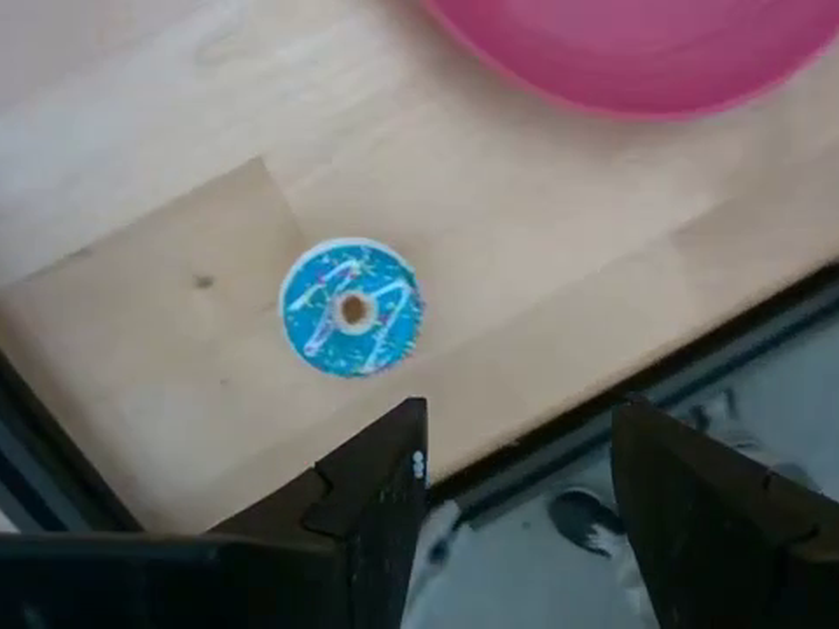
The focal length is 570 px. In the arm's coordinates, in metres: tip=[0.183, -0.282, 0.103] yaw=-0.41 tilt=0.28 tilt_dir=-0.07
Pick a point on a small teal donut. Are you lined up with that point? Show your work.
Small teal donut: pixel (348, 308)
Going straight down, the gripper lands at: (410, 312)
Offset right in the picture ≈ -0.021 m
Offset up in the picture ≈ 0.003 m
Picture right, in the arm's axes = (cos(yaw), sin(yaw)) = (cos(-0.41), sin(-0.41)) = (0.917, -0.399)
Picture up, in the arm's axes = (-sin(yaw), cos(yaw)) = (0.399, 0.917)
Move = offset right × picture right + offset up × picture up = -0.021 × (0.917, -0.399) + 0.003 × (0.399, 0.917) = (-0.018, 0.011) m
Goal = tip + move = (0.183, -0.282) + (-0.018, 0.011) = (0.165, -0.271) m
Distance to move = √((-0.018)² + 0.011²) = 0.021 m
Lined up (within 0.02 m)? 0.021 ≥ 0.02, so no
